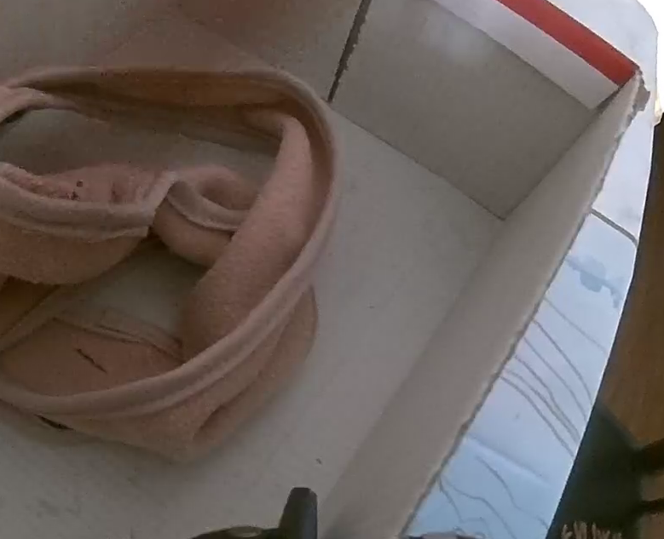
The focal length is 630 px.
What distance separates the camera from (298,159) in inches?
8.70

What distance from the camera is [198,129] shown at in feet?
0.872

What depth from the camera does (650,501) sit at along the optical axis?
0.597 m

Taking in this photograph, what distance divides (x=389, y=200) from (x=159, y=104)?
0.108 m

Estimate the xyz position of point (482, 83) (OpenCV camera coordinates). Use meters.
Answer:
(0.058, -0.076, 0.241)

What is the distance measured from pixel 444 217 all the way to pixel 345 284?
0.197 ft

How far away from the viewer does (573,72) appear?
21.2 centimetres

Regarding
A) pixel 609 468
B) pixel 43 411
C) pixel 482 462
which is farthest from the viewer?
pixel 609 468

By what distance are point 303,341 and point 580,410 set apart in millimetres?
126

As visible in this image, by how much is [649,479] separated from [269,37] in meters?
0.607

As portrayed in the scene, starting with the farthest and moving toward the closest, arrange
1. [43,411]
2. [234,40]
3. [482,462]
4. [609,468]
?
1. [609,468]
2. [234,40]
3. [482,462]
4. [43,411]

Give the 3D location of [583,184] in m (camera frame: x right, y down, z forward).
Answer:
(0.072, -0.026, 0.174)

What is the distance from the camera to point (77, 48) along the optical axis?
0.264 m

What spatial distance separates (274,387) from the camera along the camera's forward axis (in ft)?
0.720

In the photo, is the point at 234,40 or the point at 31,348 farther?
the point at 234,40

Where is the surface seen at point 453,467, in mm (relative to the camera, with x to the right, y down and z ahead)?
(46, 74, 228)

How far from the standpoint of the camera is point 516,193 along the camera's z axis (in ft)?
0.886

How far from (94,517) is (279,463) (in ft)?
0.223

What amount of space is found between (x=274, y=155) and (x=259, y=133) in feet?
0.048

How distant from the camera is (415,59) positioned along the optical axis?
9.97 inches

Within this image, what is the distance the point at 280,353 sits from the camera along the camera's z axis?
0.720 ft

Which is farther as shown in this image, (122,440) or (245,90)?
(245,90)

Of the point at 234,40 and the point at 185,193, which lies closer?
the point at 185,193
